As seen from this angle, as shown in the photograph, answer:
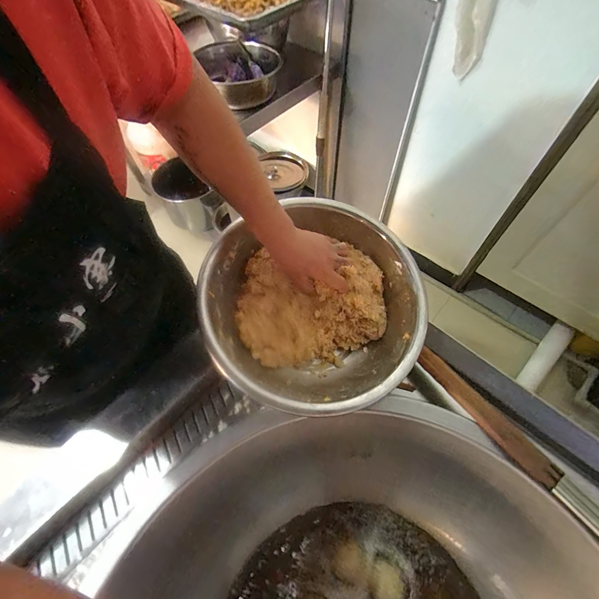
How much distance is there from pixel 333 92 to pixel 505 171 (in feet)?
2.342

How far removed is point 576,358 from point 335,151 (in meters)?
1.321

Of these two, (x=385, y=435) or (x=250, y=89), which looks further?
(x=250, y=89)

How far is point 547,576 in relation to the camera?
458mm

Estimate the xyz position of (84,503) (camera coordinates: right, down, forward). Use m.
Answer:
(-0.338, 0.322, 0.517)

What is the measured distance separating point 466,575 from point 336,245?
59.9 cm

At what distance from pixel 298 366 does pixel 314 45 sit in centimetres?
124.2

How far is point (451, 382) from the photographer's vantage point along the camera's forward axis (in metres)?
0.513

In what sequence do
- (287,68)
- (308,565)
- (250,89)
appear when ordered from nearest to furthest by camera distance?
(308,565) → (250,89) → (287,68)

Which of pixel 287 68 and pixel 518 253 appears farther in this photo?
pixel 287 68

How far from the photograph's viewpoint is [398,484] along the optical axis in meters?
0.543

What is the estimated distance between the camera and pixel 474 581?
1.712ft

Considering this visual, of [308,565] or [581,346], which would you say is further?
[581,346]

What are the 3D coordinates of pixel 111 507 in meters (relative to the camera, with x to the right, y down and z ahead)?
(-0.293, 0.326, 0.512)

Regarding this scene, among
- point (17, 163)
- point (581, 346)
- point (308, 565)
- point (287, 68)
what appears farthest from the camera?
point (287, 68)

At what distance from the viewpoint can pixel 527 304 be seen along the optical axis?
49.35 inches

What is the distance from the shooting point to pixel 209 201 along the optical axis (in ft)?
5.156

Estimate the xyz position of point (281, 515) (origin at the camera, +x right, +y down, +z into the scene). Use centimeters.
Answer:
(-3.0, 38.2, 56.7)

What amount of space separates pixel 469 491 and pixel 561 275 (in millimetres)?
990

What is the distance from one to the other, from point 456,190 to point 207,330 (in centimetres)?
121.5

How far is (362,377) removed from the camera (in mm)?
536

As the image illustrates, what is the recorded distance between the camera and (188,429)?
56.6 cm

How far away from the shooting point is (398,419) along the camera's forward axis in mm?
509
